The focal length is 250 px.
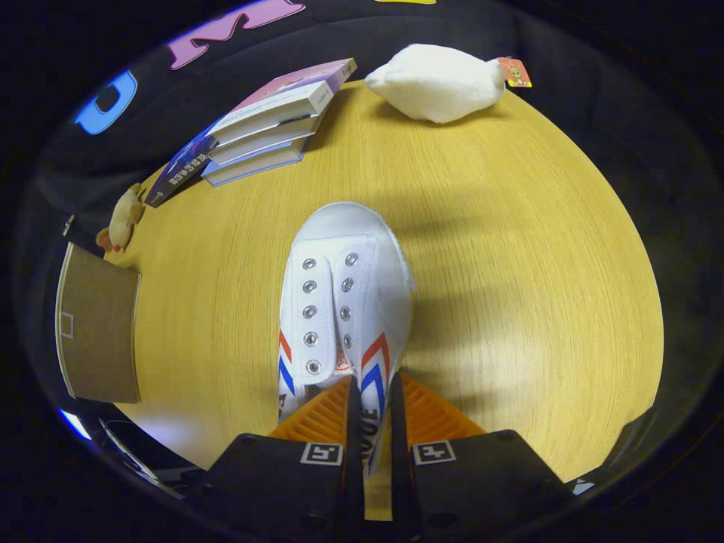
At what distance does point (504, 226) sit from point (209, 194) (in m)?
0.398

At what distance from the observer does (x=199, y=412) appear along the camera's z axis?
18.8cm

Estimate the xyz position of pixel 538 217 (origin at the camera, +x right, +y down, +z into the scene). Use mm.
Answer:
(150, -56, 170)

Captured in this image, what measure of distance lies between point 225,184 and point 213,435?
0.384 meters

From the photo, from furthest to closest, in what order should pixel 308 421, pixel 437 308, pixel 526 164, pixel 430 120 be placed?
1. pixel 430 120
2. pixel 526 164
3. pixel 437 308
4. pixel 308 421

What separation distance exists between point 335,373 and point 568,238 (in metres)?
0.217

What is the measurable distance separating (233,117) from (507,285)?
0.378 m

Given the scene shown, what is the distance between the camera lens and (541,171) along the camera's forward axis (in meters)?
0.184

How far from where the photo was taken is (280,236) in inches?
9.25

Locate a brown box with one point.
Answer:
[99, 323]

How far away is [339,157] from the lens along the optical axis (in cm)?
25.9

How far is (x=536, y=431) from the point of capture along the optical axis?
107 millimetres

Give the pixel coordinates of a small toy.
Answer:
(125, 217)

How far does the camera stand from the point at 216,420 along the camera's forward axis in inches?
7.07

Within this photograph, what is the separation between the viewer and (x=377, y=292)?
134 millimetres

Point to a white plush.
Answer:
(435, 82)

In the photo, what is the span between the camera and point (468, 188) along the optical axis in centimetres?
19.9

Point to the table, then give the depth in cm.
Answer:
(507, 263), 16.5 cm

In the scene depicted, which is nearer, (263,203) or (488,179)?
(488,179)

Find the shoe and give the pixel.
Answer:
(342, 302)

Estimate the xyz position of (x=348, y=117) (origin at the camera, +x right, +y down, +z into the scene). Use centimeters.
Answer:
(-2.4, -26.0, 29.6)
